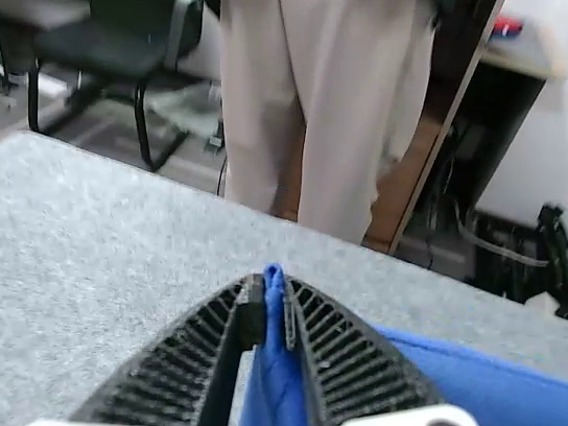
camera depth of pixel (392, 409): 8 centimeters
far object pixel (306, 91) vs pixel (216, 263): Pixel (306, 91)
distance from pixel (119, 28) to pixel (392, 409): 176 centimeters
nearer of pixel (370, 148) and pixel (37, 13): Pixel (370, 148)
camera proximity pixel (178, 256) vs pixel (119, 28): Pixel (178, 256)
